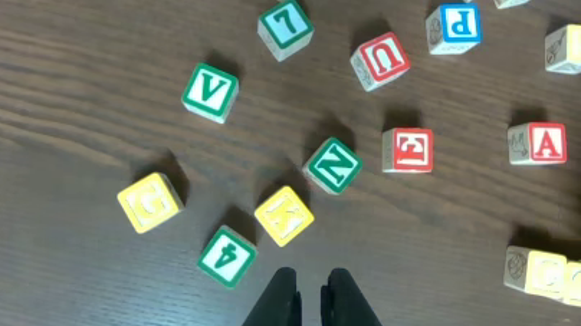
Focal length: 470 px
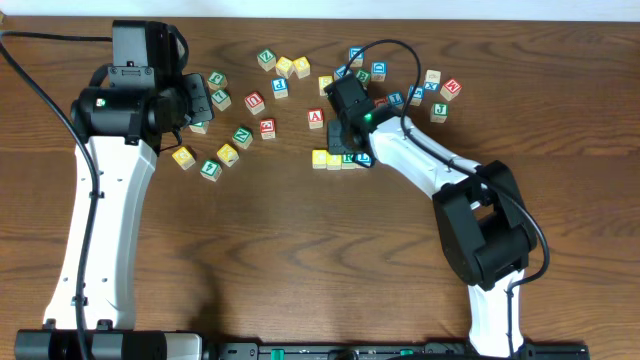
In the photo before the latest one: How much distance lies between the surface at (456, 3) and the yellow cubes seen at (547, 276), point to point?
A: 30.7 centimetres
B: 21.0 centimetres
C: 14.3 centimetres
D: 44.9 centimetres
B: 21.0 centimetres
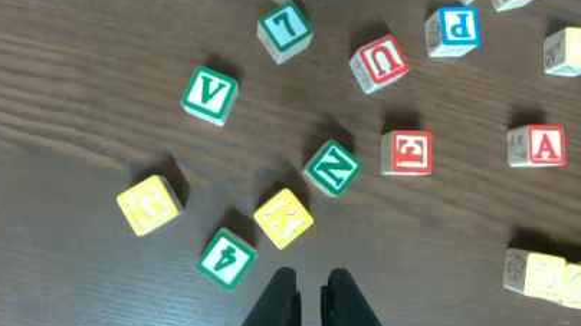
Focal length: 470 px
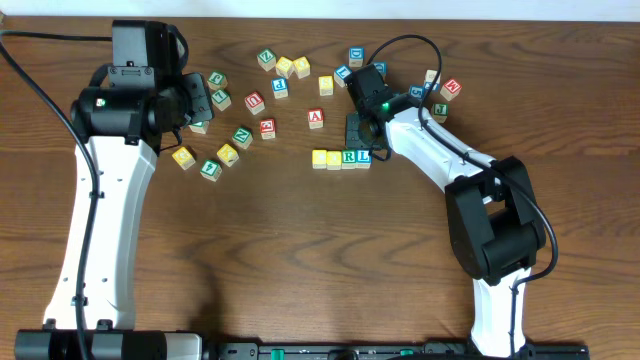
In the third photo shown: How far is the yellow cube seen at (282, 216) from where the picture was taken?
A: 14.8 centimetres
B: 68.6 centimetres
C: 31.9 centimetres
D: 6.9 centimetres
C: 31.9 centimetres
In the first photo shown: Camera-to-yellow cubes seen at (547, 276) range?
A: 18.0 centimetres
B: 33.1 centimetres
B: 33.1 centimetres
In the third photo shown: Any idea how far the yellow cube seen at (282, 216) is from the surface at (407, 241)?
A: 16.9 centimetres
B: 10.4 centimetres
B: 10.4 centimetres
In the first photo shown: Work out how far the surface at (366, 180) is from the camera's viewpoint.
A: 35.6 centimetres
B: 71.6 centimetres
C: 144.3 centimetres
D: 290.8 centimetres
A: 35.6 centimetres
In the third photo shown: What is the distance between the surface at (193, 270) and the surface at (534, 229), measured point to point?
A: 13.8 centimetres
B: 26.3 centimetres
B: 26.3 centimetres
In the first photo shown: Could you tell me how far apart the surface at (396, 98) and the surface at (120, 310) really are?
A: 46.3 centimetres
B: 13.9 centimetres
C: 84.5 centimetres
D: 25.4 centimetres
D: 25.4 centimetres
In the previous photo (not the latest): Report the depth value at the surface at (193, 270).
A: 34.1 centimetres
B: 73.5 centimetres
A: 34.1 centimetres
